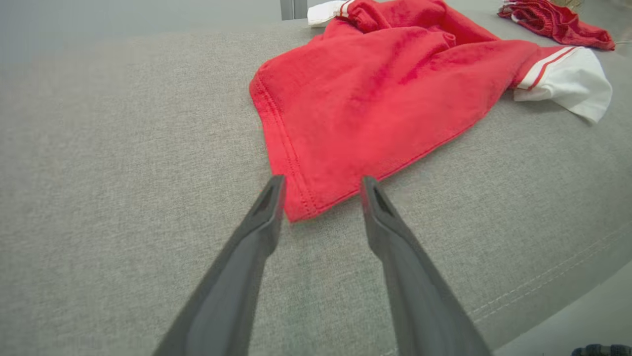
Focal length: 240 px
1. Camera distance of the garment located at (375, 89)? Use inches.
That's 8.2 inches.
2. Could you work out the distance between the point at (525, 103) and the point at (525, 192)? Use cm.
It comes to 12.1 centimeters.
